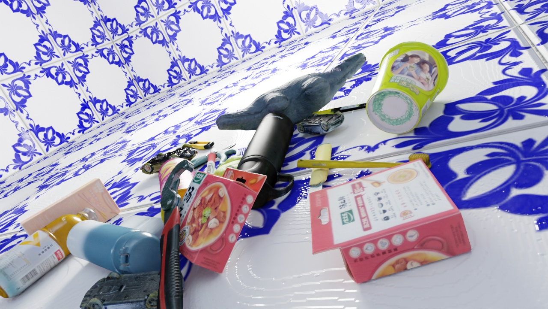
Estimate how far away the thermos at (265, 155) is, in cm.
65.5
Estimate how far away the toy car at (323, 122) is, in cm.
73.3
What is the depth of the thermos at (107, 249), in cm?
57.2
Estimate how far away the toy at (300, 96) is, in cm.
83.1
